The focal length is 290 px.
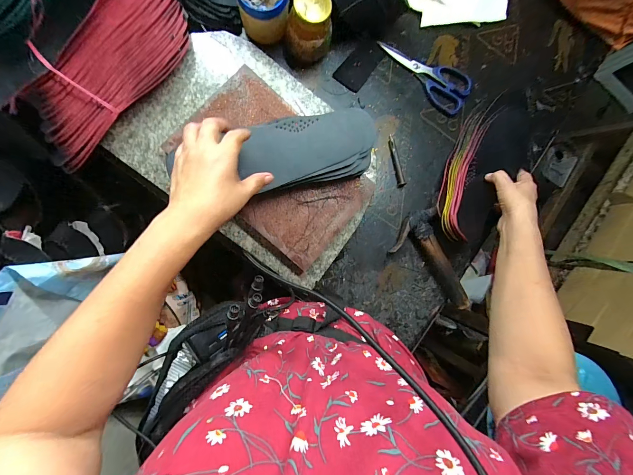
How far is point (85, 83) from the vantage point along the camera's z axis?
377 mm

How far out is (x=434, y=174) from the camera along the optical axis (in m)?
0.525

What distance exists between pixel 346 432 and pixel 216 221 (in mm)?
220

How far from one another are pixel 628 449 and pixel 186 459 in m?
0.309

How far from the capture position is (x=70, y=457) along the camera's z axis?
0.209 m

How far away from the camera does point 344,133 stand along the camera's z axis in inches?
16.54

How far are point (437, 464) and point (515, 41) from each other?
2.348 ft

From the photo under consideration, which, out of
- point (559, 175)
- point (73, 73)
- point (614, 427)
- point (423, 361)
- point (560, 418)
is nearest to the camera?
point (614, 427)

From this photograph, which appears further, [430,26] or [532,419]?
[430,26]

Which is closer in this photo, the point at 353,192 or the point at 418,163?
the point at 353,192

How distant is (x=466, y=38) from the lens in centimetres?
55.2

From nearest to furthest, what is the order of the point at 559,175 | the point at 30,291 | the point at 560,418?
1. the point at 560,418
2. the point at 30,291
3. the point at 559,175

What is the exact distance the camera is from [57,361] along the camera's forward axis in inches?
9.01

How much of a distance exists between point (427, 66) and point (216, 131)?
1.382ft

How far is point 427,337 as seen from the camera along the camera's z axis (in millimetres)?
1177

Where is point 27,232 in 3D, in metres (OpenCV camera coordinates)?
(-0.517, -0.010, 0.516)

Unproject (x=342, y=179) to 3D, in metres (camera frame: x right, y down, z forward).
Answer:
(0.041, -0.091, 0.457)

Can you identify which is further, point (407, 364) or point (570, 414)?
point (407, 364)

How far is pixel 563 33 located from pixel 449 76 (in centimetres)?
27.6

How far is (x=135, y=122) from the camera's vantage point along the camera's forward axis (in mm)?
434

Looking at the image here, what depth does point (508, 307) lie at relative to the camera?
0.383 m

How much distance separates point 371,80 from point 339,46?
78 mm

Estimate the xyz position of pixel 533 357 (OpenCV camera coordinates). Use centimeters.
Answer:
(25.1, 13.9, 33.4)
